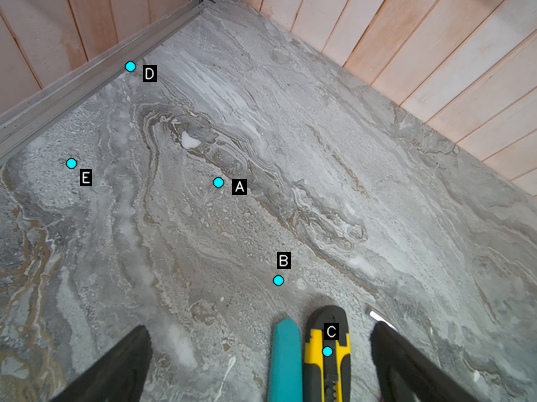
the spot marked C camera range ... 18.6 cm
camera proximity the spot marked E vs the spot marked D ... the spot marked E
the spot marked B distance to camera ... 21.4 cm
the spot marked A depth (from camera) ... 23.5 cm
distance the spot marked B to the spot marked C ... 6.7 cm
